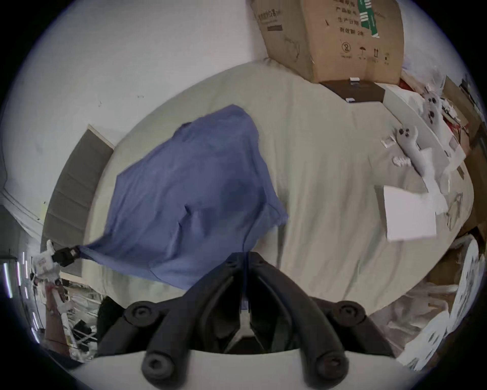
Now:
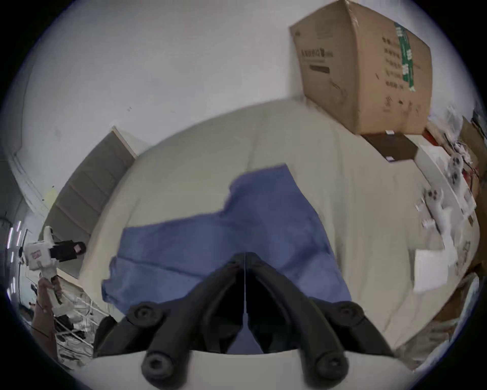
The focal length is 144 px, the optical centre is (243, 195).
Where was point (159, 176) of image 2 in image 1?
[133, 156]
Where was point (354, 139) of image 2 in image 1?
[310, 86]
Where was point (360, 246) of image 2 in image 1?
[309, 180]
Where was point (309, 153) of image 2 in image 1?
[259, 104]
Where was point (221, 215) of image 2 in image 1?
[177, 173]
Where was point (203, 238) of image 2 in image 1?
[163, 196]
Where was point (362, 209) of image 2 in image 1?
[312, 144]
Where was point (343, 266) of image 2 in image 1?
[289, 202]
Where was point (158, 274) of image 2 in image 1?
[133, 238]
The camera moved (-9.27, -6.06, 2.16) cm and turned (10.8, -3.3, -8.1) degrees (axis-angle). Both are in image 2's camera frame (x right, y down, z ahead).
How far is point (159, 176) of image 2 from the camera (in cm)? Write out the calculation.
In image 1: (133, 156)
Lens distortion: too large to triangulate
Depth by eye ≈ 60.3 cm
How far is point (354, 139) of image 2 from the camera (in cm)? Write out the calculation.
In image 1: (310, 86)
Lens distortion: too large to triangulate
Depth by eye ≈ 37.7 cm
